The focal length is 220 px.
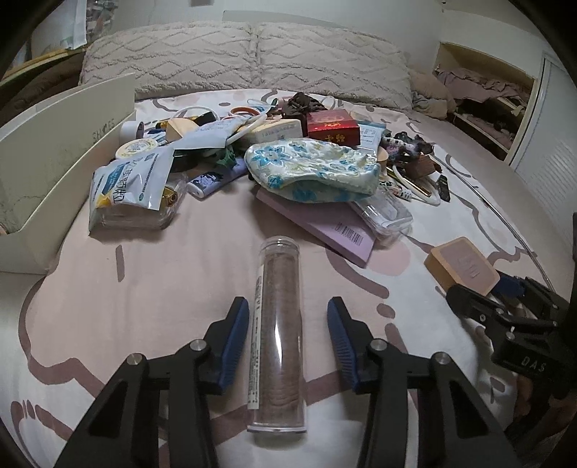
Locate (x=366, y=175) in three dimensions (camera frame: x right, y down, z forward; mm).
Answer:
(62, -55, 157)

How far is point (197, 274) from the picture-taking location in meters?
0.126

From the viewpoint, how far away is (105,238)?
0.437 feet

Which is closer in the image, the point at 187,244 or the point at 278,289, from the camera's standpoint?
the point at 278,289

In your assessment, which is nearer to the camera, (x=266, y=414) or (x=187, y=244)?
(x=266, y=414)

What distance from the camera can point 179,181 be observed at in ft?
0.583

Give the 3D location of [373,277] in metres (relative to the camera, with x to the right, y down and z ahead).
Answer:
(0.059, 0.020, 0.142)

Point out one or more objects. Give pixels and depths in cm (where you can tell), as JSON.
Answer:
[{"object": "block", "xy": [461, 268], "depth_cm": 13.9}, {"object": "purple book", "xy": [324, 225], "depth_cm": 15.6}, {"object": "floral pouch", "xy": [313, 169], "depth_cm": 14.3}, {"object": "clear plastic tube", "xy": [277, 334]}, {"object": "red box", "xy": [334, 126], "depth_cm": 20.5}, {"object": "white open box", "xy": [54, 154]}]

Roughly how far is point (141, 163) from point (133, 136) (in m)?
0.161

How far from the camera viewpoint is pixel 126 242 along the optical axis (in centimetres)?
13.4

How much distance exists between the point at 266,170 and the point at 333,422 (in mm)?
149

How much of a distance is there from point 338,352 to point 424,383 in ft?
0.138

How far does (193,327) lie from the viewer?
103 mm

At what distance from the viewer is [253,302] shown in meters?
0.119

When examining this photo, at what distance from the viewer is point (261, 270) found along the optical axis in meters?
0.120

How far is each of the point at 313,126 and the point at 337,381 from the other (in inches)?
9.02

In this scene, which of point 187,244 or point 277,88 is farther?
point 277,88

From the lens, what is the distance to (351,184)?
0.478 ft
